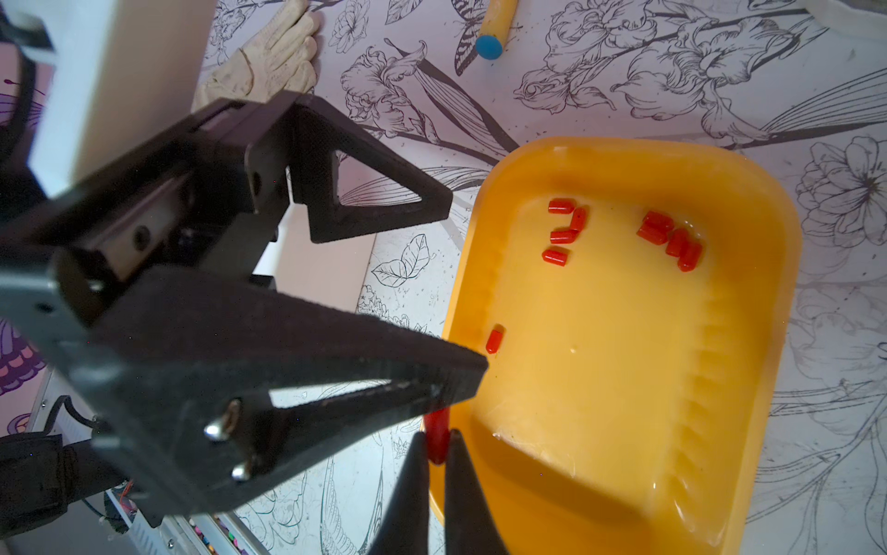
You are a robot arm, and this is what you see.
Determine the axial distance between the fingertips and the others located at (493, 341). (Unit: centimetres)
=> The remaining forward travel before the fingers are even with the others located at (493, 341) is 14.3 centimeters.
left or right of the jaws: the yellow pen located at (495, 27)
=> Measured against the claw, the yellow pen located at (495, 27) lies right.
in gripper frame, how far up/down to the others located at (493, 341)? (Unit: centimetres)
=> In the gripper's frame, the vertical correction needed to align with the others located at (493, 341) is 7.3 centimeters down.
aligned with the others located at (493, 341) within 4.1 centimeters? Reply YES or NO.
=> NO
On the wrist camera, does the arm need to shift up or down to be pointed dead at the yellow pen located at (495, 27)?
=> Seen from the hand camera, aiming at the yellow pen located at (495, 27) calls for a shift up.
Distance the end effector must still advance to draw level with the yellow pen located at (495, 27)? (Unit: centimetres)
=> Along the tool axis, the yellow pen located at (495, 27) sits beyond the tool tip by 26.6 centimeters.
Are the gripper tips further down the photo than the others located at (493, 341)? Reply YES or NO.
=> YES.
